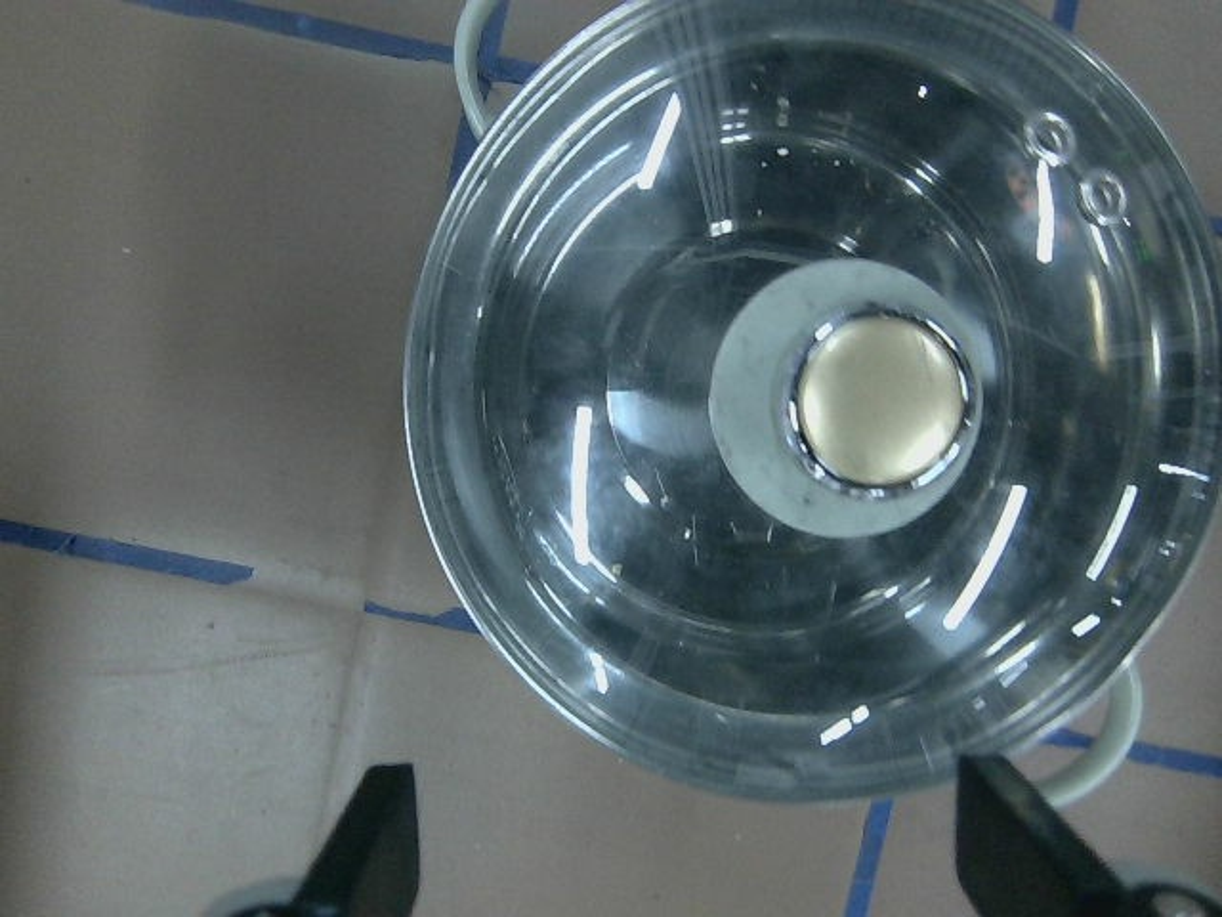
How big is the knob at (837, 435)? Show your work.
Real size ~ 6.8 cm
Edge pixels: (814, 532), (881, 263)
Size in pixels = sqrt((881 - 814)**2 + (532 - 263)**2) = 277 px
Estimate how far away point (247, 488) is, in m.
0.390
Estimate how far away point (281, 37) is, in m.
0.375
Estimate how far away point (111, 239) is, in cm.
38.0
